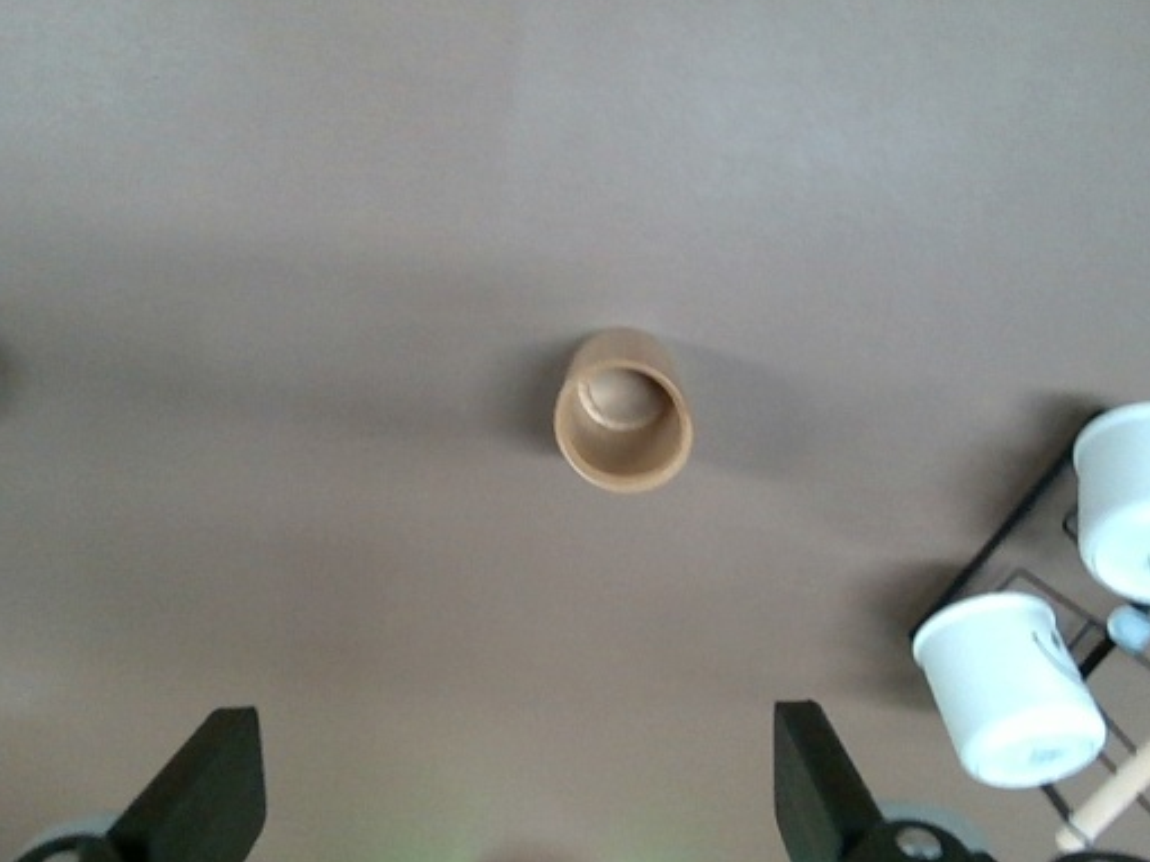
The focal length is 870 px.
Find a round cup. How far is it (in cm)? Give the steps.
Position in the image: (1020, 716)
Opposite edges: (944, 721), (1072, 661)
Span in the image = √((1072 − 944)² + (721 − 661)²) = 141 px
True span ≈ 8.5 cm
Distance from the camera = focal length × true span ÷ span in the image = 870 × 8.5 ÷ 141 = 52.4 cm
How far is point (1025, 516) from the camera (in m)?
0.63
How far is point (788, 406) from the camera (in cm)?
63.0
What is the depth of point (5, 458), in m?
0.67
